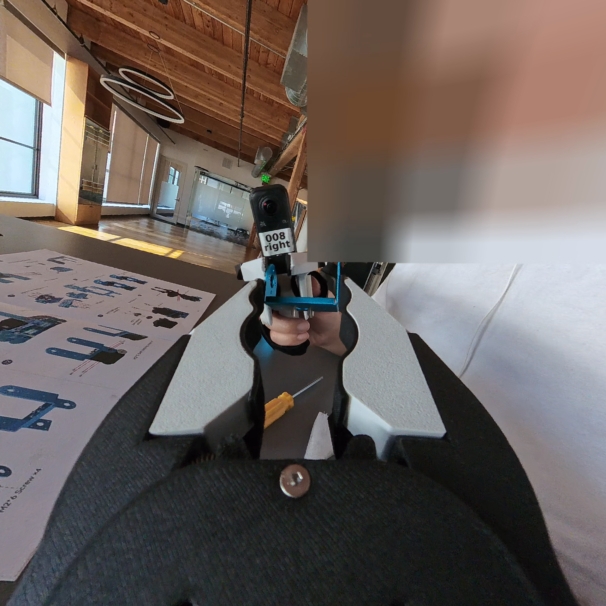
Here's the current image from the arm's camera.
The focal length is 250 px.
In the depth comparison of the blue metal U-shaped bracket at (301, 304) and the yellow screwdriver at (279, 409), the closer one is the blue metal U-shaped bracket.
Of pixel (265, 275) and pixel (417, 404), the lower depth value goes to pixel (417, 404).
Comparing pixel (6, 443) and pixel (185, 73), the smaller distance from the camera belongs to pixel (6, 443).
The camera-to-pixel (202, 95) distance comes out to 4.954 m.
